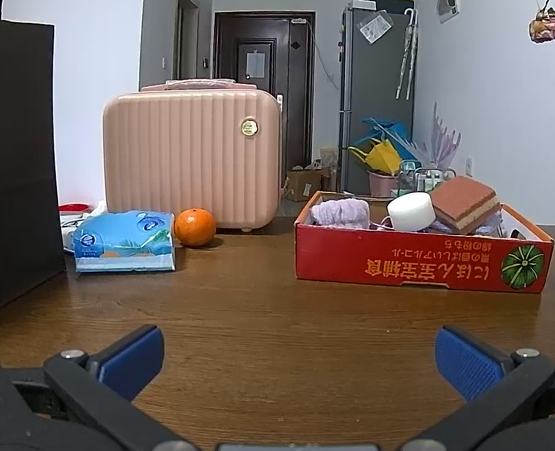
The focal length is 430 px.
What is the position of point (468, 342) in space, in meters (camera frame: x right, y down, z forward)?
(0.057, 0.035, 0.115)

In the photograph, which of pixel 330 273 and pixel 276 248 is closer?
pixel 330 273

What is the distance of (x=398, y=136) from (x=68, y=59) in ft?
7.947

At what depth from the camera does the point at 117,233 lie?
53.1 centimetres

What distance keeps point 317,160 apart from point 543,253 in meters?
4.642

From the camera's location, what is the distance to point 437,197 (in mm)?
573

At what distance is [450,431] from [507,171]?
1804 mm

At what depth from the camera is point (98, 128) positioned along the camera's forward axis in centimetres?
281.4

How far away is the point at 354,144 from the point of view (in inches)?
125.36

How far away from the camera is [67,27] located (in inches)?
103.09

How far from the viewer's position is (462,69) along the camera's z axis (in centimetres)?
205.5

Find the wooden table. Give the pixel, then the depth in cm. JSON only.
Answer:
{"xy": [304, 315], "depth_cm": 43.5}

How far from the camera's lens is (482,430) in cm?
6.2

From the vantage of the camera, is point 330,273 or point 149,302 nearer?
point 149,302

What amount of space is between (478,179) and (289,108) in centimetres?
330.8

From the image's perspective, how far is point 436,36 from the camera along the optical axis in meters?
2.482

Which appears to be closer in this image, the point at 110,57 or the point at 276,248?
the point at 276,248

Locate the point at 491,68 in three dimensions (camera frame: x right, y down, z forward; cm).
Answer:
(97.7, -72.5, 169.7)
